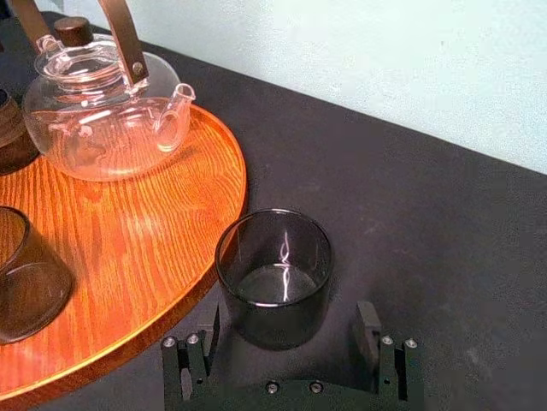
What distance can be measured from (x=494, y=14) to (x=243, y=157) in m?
0.231

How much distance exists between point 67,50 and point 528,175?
411mm

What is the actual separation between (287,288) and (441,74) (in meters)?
0.247

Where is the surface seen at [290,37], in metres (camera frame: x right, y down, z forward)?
(0.017, -0.203, 0.392)

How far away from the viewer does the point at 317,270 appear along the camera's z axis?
219 millimetres

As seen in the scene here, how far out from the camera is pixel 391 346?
5.93 inches

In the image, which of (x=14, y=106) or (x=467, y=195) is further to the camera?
(x=14, y=106)

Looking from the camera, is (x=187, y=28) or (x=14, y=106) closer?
(x=14, y=106)

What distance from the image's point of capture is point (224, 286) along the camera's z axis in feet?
0.572

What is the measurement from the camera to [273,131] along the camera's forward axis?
0.364 meters

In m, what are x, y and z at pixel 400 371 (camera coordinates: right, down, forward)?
(0.054, 0.070, 0.145)

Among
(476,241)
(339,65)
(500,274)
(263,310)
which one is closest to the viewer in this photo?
(263,310)

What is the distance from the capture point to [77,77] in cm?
25.9

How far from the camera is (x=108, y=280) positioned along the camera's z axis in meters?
0.237

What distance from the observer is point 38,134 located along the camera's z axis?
28.0cm

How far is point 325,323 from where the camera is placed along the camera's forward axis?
21.4 centimetres

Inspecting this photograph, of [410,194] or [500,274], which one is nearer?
[500,274]

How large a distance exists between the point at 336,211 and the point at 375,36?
18.6 centimetres

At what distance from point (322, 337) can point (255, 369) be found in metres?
0.045

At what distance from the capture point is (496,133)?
1.029ft

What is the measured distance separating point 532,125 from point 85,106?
37.5cm

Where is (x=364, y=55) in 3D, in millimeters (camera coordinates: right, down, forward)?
(93, -162, 348)

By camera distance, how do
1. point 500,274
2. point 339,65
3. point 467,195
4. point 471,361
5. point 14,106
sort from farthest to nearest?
point 339,65 > point 14,106 > point 467,195 > point 500,274 > point 471,361
